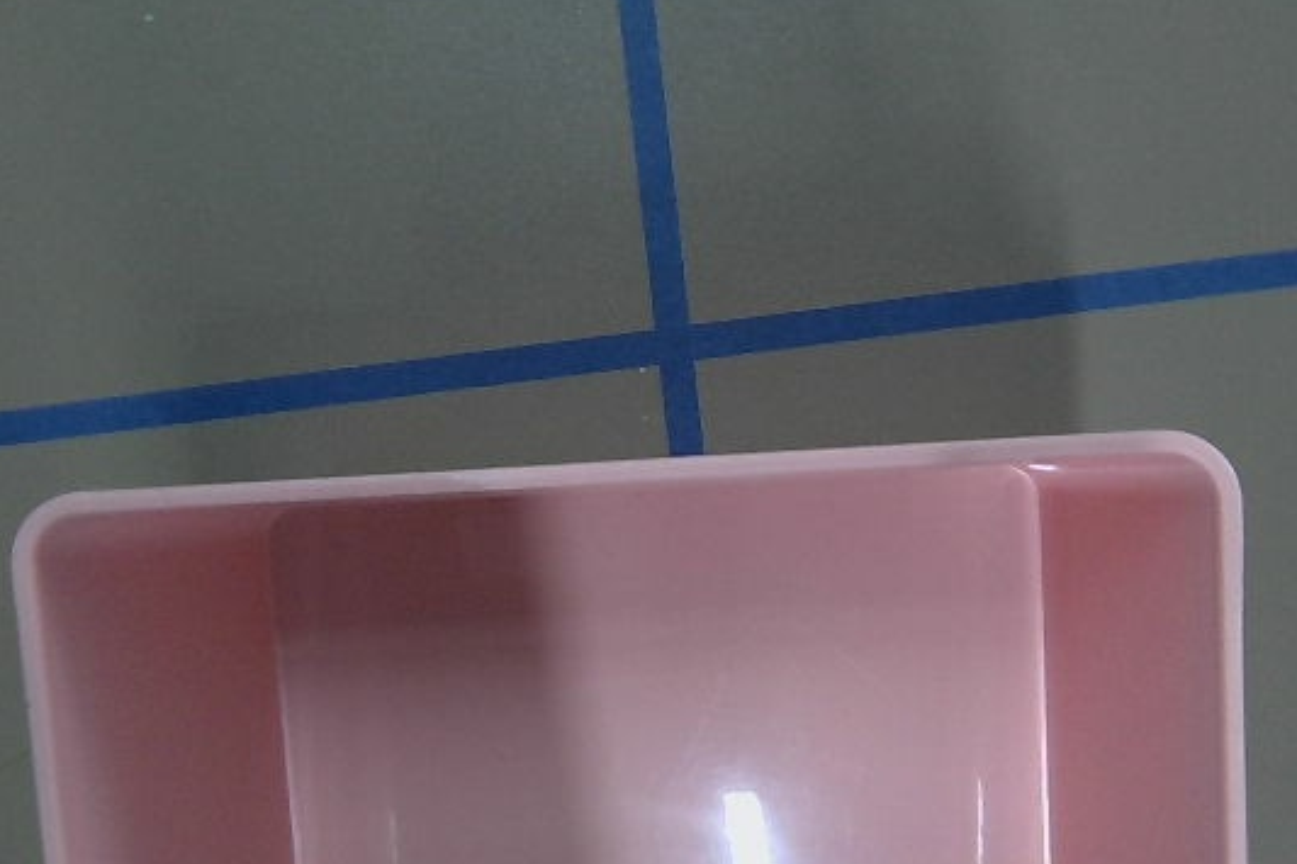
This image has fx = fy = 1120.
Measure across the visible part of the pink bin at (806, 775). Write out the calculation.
Physical size ≈ 24.6 cm
Edges: (40, 782), (1242, 764)
Apparent size = √((1242 − 40)² + (782 − 764)²) = 1202 px
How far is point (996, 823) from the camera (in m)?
0.327
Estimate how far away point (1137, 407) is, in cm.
31.7
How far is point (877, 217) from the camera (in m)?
0.316
